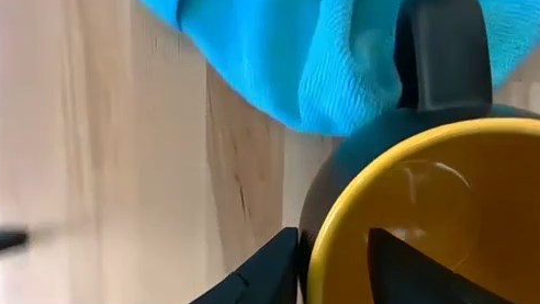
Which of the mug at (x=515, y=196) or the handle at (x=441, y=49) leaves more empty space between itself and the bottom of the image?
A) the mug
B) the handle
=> B)
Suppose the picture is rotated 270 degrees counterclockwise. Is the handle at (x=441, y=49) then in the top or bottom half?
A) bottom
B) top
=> A)
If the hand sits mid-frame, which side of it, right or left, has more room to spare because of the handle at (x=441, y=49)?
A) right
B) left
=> B)
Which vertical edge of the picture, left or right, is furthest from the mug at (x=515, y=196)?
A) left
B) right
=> A)
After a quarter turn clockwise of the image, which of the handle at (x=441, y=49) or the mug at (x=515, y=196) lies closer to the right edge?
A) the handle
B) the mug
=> A)
